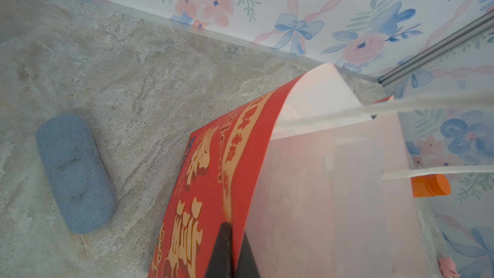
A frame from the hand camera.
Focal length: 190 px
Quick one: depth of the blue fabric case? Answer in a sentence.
The z-distance from the camera to the blue fabric case is 25.3 cm.
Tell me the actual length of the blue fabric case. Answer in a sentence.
The object referred to as the blue fabric case is roughly 15.7 cm long.
